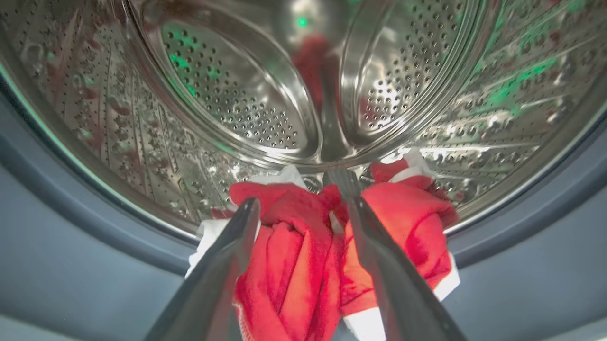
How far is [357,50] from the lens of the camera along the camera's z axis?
342mm

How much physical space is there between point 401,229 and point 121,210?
7.23 inches

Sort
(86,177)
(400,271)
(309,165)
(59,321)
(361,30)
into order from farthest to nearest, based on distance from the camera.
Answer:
(309,165) → (361,30) → (86,177) → (59,321) → (400,271)

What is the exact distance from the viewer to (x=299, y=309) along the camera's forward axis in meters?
0.139

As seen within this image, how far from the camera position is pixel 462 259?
0.507 feet

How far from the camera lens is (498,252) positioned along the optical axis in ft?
0.465

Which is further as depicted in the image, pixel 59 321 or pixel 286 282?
pixel 286 282

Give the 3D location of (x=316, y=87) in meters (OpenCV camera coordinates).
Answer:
(0.019, -0.127, 0.376)

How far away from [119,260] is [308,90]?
32.9cm

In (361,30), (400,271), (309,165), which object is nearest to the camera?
(400,271)

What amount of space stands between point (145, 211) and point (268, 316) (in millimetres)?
109

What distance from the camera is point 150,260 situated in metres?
0.141

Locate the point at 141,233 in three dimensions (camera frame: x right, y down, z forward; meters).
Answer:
(-0.107, 0.044, 0.148)

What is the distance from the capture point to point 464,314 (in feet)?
0.448

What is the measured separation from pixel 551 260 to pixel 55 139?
27.7cm

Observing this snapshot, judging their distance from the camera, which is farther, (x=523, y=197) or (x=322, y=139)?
(x=322, y=139)

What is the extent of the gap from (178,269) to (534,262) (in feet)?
0.706

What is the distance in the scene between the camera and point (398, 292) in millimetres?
60

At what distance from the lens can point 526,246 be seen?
0.130 meters

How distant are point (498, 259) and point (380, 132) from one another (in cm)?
29.6

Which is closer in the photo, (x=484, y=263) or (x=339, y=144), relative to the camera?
(x=484, y=263)

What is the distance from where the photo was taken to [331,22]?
31.8 centimetres

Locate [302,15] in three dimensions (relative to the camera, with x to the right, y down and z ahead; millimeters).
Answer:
(-2, -207, 311)
